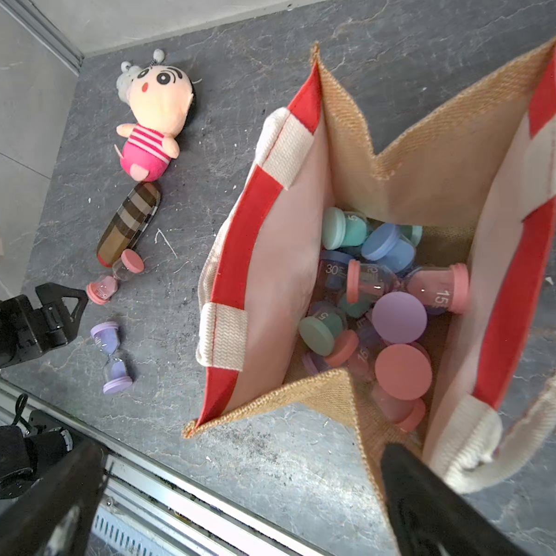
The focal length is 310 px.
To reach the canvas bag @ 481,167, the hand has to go right.
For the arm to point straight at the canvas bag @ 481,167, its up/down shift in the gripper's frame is 0.055m up.
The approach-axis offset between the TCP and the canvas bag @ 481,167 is 0.171m.
